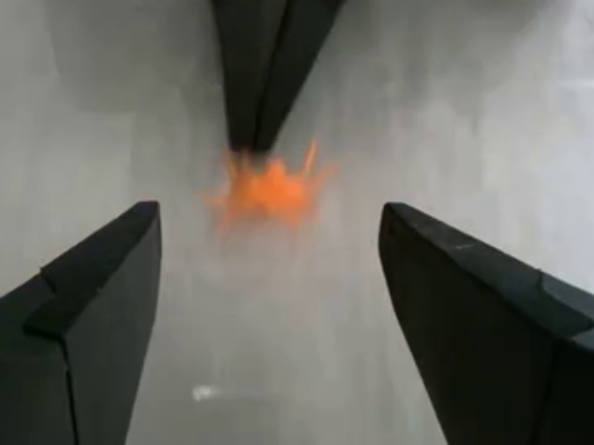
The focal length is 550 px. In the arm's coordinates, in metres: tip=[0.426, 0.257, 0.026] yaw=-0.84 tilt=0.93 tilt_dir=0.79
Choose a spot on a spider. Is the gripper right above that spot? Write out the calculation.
Spider: pixel (272, 194)
Going straight down, the gripper lands at: (284, 277)
Offset right in the image: about -0.003 m
Offset up in the image: about 0.021 m
Image right, in the arm's axes = (cos(yaw), sin(yaw)) = (cos(-0.84), sin(-0.84)) = (0.667, -0.745)
Image up, in the arm's axes = (-sin(yaw), cos(yaw)) = (0.745, 0.667)
Move = offset right * image right + offset up * image up = -0.003 * (0.667, -0.745) + 0.021 * (0.745, 0.667) = (0.014, 0.016) m
Target = tip + move = (0.426, 0.257) + (0.014, 0.016) = (0.440, 0.273) m
Distance to move = sqrt(0.014^2 + 0.016^2) = 0.021 m
Lined up (within 0.02 m)? 0.021 >= 0.02, so no
